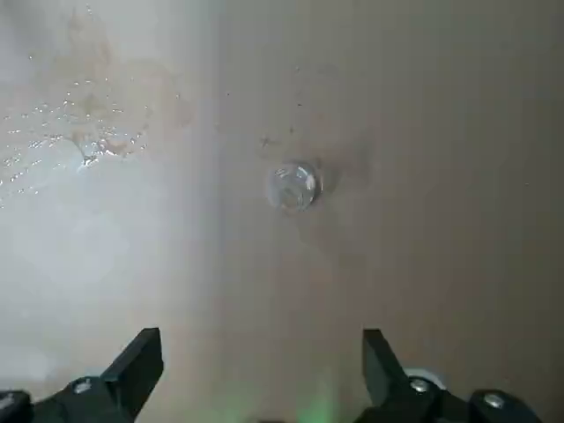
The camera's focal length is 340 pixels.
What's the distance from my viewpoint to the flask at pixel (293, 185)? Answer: 58.9 cm
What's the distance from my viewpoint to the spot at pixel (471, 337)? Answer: 63.7 cm
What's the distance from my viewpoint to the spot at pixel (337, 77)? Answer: 55.8 cm
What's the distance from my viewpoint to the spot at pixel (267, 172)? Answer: 59.1 cm
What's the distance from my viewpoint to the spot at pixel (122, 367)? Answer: 11.0 cm
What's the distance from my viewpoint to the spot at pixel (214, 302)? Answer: 63.9 cm
